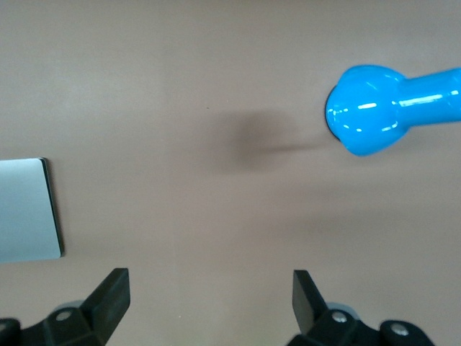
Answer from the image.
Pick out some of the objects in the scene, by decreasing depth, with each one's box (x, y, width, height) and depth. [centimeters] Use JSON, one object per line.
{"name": "silver laptop", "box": [0, 158, 62, 104], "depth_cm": 56.3}
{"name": "blue glossy plastic object", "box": [325, 66, 136, 90], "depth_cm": 32.3}

